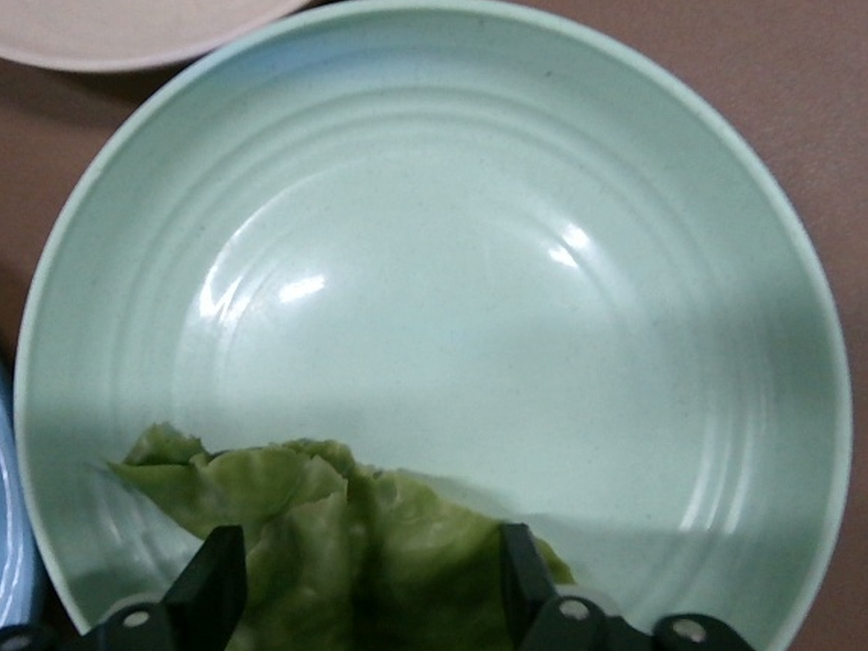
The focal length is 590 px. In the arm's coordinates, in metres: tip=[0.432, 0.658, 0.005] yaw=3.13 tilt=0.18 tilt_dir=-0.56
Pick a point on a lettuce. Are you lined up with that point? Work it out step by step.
Lettuce: at (354, 555)
Spot straight below the gripper: (372, 543)
Gap right in the picture ~ 0.000 m
Gap up in the picture ~ 0.004 m
Picture right, in the arm's axes = (cos(yaw), sin(yaw)) = (cos(3.13), sin(3.13)) = (-1.000, 0.012)
Picture up, in the arm's axes = (-sin(yaw), cos(yaw)) = (-0.012, -1.000)
Move = gap right * picture right + gap up * picture up = 0.000 * (-1.000, 0.012) + 0.004 * (-0.012, -1.000) = (0.000, -0.004) m
Goal = tip + move = (0.432, 0.658) + (0.000, -0.004) = (0.432, 0.654) m
Distance to move = sqrt(0.000**2 + (-0.004)**2) = 0.004 m
Lined up (within 0.02 m)? 0.004 < 0.02, so yes
